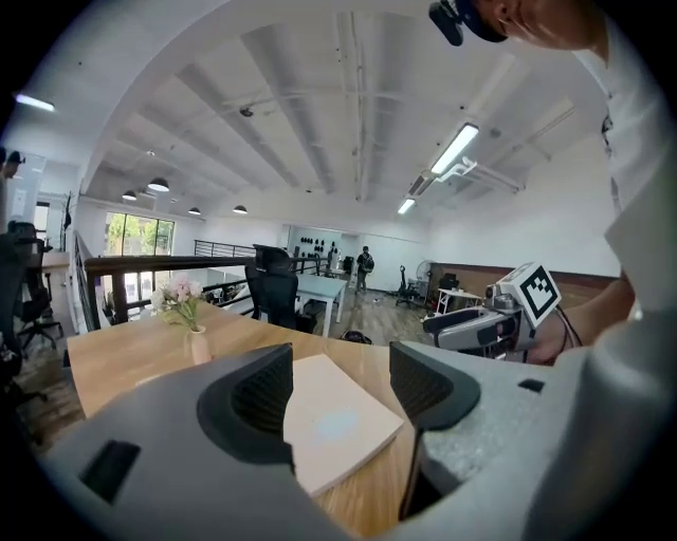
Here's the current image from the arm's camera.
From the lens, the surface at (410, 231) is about 542.3 cm away.
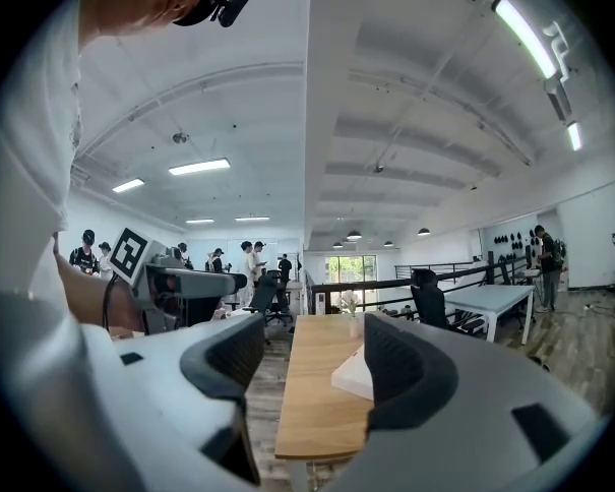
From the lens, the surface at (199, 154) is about 277.1 cm away.
